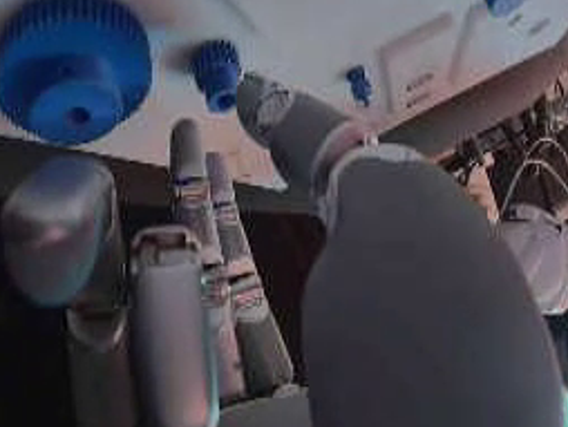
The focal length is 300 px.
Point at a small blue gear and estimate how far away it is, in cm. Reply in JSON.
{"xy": [220, 65], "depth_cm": 12.3}
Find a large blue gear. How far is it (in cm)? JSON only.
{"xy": [68, 65], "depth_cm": 7.6}
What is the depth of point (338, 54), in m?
0.17
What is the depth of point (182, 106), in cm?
15.5
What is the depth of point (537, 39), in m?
0.23
